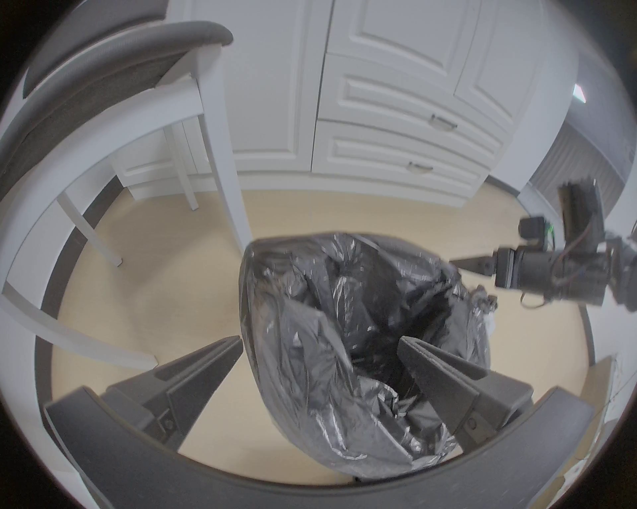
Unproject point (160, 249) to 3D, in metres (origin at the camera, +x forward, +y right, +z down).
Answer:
(0.408, -0.481, -0.017)

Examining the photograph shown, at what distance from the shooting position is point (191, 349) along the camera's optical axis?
0.285 meters

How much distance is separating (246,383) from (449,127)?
2.922 ft

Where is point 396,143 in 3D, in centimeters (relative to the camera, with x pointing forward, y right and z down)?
(47.1, 25.7, -36.4)

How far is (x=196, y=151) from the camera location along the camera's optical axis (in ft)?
1.407

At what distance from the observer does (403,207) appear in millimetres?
646

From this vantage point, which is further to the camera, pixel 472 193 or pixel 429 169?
pixel 472 193

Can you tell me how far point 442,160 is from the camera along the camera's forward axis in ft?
1.667

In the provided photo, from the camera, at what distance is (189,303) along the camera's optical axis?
34.0 centimetres

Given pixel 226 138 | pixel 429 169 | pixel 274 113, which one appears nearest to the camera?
pixel 226 138

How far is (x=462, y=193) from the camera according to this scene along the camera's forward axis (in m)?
0.636

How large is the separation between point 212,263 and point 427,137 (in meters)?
0.762

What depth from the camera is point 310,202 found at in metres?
0.588

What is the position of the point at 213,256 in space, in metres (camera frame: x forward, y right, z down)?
(0.421, -0.284, 0.003)

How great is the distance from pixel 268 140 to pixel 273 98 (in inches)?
4.84

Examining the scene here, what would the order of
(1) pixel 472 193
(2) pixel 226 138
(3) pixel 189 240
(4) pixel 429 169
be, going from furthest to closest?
1. (1) pixel 472 193
2. (4) pixel 429 169
3. (3) pixel 189 240
4. (2) pixel 226 138

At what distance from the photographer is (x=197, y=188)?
0.551 meters

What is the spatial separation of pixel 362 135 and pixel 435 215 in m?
0.470

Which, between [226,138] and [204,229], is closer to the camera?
[226,138]

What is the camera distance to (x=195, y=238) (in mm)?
446

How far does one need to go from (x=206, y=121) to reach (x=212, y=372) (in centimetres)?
21.0

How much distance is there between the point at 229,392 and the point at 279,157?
24.86 inches

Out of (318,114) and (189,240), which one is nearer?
(318,114)
